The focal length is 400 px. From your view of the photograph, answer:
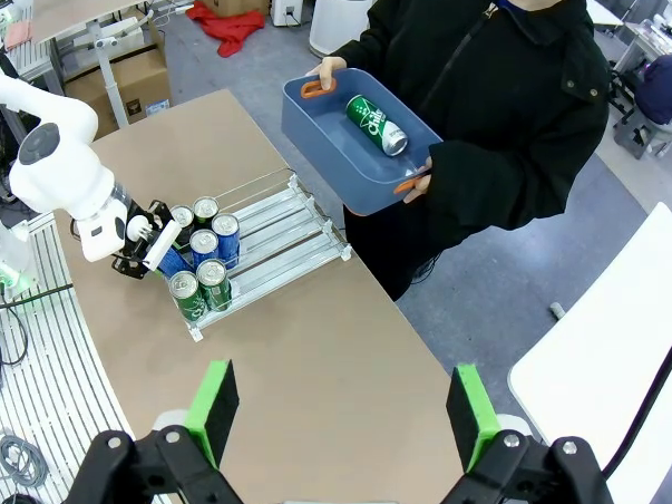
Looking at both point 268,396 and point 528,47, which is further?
point 268,396

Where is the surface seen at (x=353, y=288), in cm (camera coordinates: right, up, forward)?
(3.8, -7.7, 85.2)

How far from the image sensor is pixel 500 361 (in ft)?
5.767

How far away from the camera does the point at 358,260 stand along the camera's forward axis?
2.905 ft

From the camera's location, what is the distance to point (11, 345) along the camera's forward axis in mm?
776

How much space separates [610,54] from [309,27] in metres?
4.078

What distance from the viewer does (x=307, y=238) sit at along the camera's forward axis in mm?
893

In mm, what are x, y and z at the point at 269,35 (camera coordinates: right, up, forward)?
(-506, 1649, 2720)

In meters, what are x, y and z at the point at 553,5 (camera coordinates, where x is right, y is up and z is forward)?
(0.353, 0.404, 0.497)

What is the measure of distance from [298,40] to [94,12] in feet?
5.657

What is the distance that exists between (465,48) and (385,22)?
25.9cm

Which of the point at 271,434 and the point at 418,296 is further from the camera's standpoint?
the point at 418,296

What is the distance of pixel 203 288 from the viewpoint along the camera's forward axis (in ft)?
2.246

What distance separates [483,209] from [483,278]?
1.423 metres

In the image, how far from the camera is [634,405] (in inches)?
31.34

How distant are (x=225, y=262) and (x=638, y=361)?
3.617 ft

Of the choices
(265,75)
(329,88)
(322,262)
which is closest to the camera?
(329,88)

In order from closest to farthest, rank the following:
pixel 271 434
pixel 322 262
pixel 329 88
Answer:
pixel 271 434 → pixel 329 88 → pixel 322 262

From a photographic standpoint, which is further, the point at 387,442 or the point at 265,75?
the point at 265,75

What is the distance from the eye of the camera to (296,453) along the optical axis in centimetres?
67.0

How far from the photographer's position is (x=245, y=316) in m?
0.788

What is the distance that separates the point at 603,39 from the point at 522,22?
18.696 feet

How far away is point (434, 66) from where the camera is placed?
2.189 ft
